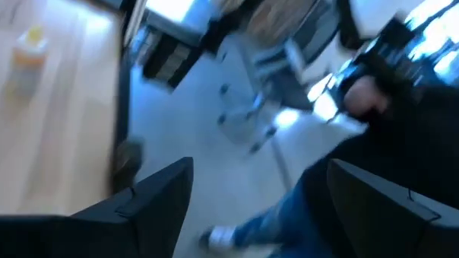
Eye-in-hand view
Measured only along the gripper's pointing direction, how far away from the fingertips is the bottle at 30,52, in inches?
I'd say 9.0 in.
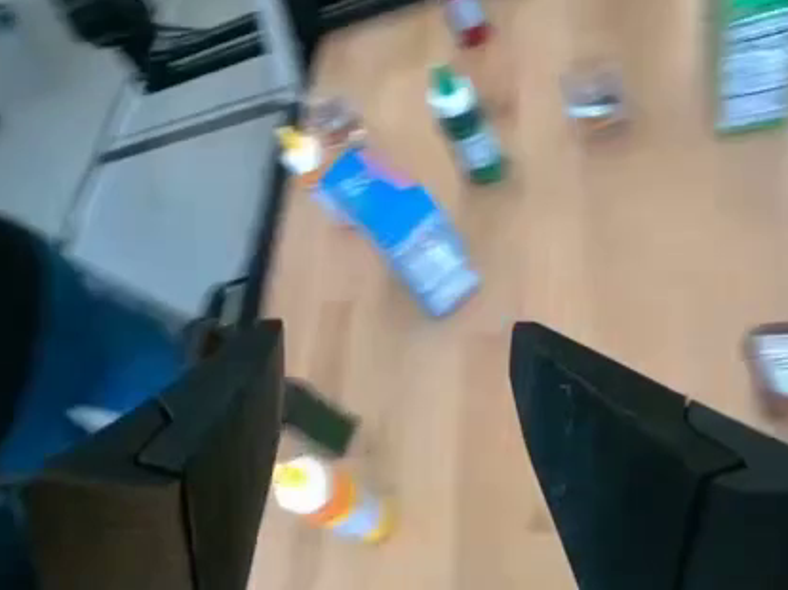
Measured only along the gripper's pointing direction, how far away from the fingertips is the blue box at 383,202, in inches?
I'd say 10.7 in.
